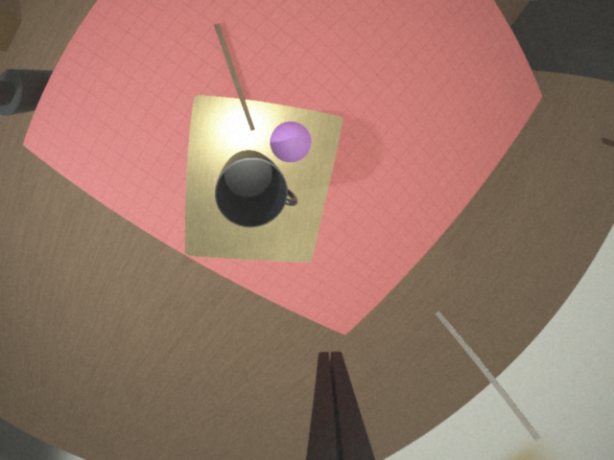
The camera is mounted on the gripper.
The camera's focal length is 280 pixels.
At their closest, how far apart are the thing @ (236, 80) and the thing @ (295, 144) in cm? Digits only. 3
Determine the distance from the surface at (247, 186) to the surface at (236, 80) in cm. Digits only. 18
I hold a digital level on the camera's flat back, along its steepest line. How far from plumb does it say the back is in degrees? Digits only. 61
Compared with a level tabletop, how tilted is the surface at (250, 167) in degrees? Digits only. 0
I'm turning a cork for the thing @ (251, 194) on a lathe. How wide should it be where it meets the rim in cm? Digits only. 10
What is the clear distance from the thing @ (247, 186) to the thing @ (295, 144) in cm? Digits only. 1
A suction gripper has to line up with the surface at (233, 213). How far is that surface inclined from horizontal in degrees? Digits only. 88
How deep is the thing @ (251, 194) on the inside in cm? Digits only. 11
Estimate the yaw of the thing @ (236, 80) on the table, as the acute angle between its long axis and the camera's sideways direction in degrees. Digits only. 73
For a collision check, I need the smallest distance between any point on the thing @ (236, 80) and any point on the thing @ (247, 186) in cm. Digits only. 3
